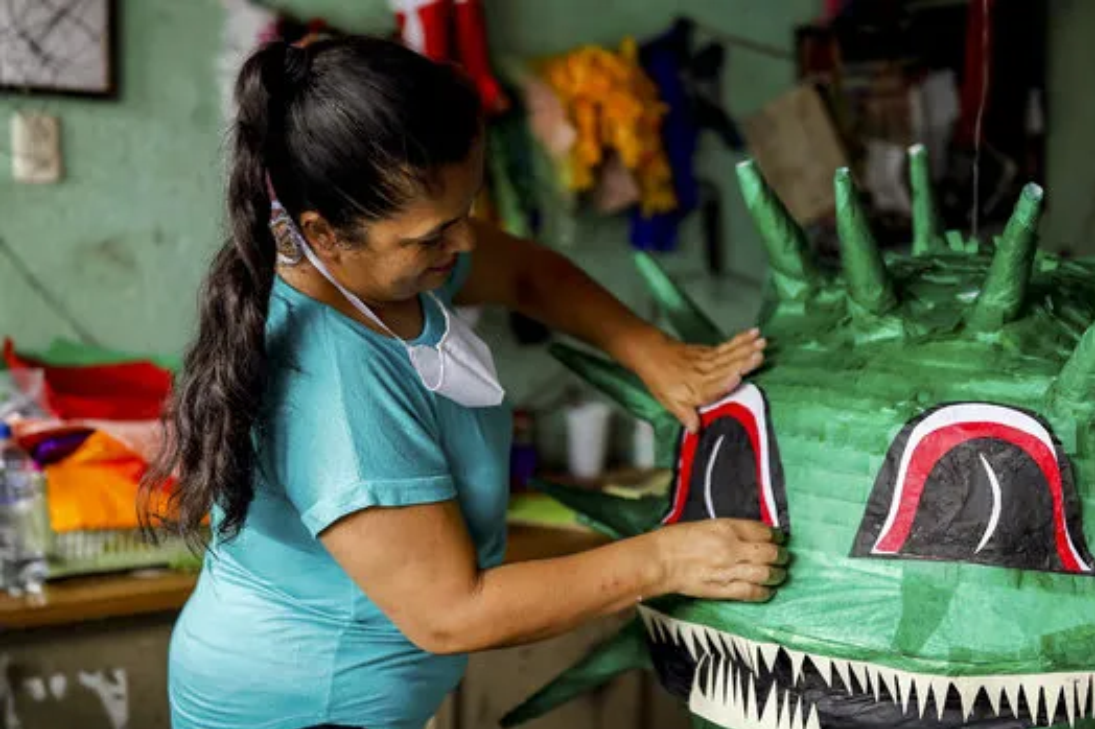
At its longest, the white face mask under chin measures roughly 0.29 meters.
